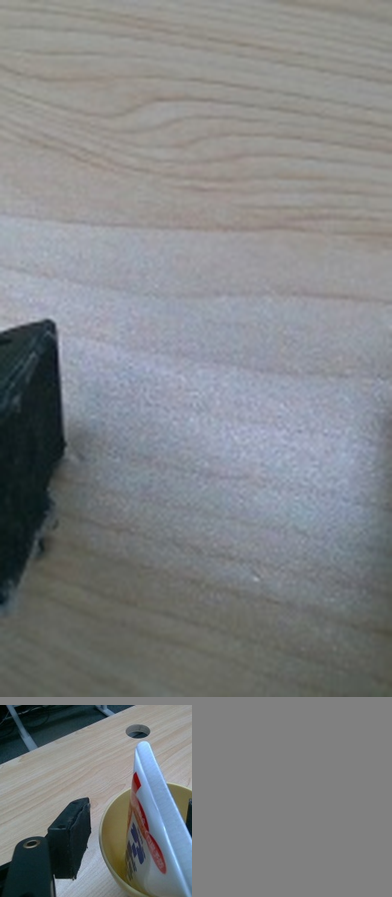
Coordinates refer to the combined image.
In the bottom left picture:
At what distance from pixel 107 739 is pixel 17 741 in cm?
135.4

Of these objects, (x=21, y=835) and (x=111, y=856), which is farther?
(x=21, y=835)

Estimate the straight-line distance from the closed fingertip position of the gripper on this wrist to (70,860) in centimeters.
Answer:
5.4

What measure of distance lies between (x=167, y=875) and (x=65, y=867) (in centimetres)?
4.3

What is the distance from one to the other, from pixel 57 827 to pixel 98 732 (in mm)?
320

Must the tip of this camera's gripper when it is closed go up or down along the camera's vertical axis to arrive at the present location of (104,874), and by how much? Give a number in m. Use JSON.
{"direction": "down", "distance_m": 0.075}

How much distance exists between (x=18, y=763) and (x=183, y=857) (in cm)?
33.4

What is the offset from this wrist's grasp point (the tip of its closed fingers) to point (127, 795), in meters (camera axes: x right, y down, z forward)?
(-0.001, -0.012, 0.025)

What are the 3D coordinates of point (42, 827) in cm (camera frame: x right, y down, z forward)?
(-7.0, 3.6, 24.4)

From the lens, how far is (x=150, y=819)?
0.058m

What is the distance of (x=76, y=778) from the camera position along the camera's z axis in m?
0.289

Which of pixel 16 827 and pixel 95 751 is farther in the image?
pixel 95 751

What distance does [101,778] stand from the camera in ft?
0.920

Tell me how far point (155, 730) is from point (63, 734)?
1.231 meters

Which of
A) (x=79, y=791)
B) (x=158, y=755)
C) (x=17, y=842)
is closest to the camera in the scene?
(x=17, y=842)

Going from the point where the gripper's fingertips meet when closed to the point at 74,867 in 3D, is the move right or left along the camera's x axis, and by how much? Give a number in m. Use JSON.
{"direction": "left", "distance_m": 0.035}

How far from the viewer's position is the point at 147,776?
2.50 inches

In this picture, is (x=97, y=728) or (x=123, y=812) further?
(x=97, y=728)

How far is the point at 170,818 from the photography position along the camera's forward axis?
5.2cm

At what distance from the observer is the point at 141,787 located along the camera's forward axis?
66 millimetres

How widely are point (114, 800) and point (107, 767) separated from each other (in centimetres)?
17.3

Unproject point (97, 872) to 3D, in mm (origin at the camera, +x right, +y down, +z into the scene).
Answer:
(3, 81, 198)

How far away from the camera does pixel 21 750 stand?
1404mm

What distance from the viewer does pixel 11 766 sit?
32.7cm

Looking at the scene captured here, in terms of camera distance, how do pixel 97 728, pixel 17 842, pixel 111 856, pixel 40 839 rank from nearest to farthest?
pixel 40 839, pixel 111 856, pixel 17 842, pixel 97 728

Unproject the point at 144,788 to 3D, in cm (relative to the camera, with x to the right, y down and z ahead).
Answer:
(1.8, -0.5, 6.3)

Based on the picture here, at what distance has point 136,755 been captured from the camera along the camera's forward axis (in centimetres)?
7.1
